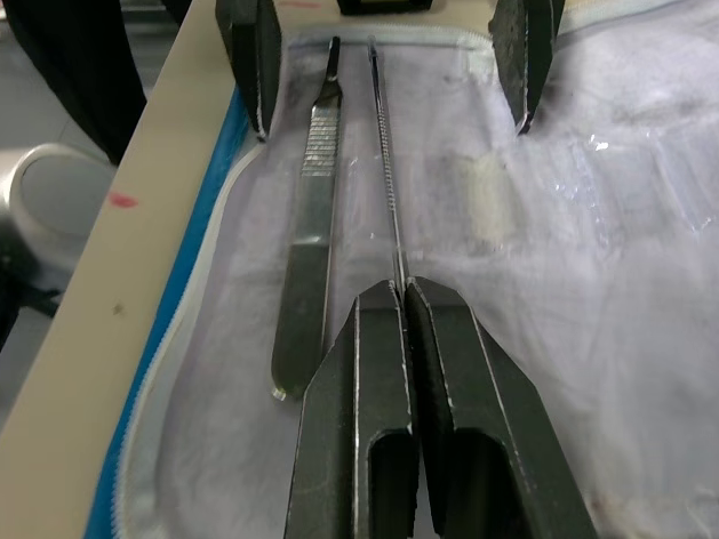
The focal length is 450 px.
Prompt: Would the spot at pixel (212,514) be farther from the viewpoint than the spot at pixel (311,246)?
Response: No

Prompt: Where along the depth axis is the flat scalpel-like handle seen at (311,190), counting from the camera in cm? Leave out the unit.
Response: 12.3

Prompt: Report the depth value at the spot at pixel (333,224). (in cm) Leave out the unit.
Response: 11.7

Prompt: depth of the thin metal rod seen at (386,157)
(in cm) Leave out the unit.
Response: 12.8

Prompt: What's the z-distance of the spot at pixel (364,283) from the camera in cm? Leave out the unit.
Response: 10.7

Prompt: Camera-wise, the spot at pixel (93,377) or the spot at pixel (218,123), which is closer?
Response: spot at pixel (93,377)

